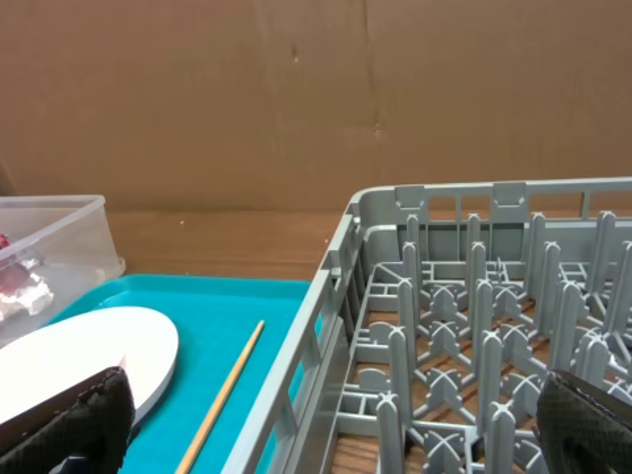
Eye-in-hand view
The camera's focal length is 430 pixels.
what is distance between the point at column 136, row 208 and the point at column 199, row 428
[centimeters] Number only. 58.7
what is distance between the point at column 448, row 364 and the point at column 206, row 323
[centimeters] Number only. 23.9
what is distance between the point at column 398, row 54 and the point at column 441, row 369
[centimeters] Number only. 38.5
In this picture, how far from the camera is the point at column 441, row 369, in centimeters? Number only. 32.9
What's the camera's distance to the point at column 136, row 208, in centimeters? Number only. 80.7
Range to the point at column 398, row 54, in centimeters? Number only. 52.7
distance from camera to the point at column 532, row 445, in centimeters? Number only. 23.2
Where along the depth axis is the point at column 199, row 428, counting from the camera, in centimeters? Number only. 31.2
